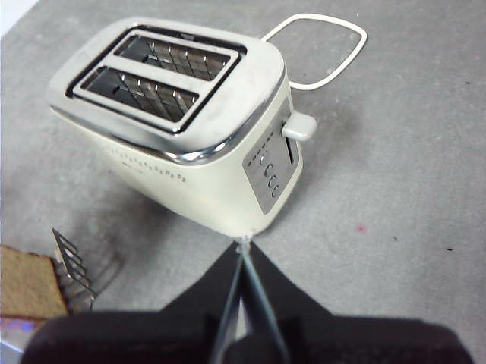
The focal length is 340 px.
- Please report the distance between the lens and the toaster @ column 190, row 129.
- Around 28.8 cm
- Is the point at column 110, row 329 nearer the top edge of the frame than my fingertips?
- No
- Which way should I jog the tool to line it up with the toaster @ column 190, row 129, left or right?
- Left
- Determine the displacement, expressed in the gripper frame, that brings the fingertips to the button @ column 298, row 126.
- 4.7 cm right; 0.4 cm up; 20.2 cm forward
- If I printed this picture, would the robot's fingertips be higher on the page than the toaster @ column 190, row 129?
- No
